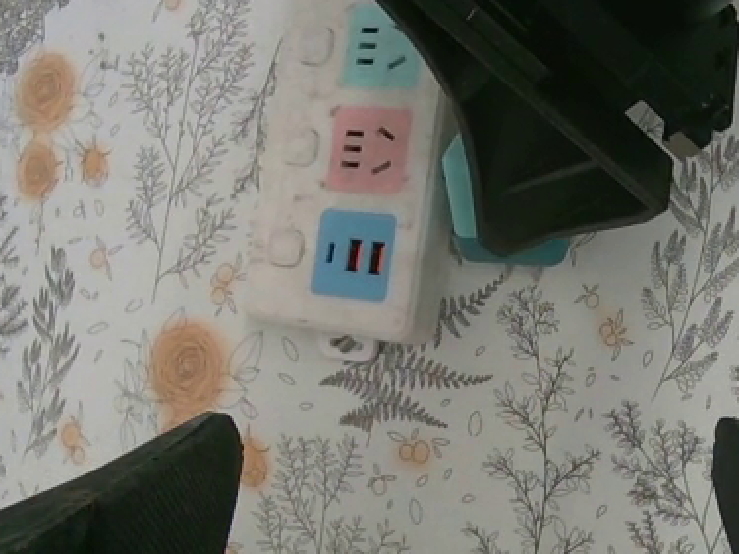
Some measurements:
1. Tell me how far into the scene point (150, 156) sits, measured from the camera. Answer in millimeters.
400 millimeters
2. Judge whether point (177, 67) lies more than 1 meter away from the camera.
no
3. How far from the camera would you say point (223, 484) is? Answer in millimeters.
141 millimeters
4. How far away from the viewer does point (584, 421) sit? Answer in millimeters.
290 millimeters
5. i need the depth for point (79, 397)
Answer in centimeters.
40.3 centimeters
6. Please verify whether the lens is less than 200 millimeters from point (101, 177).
no
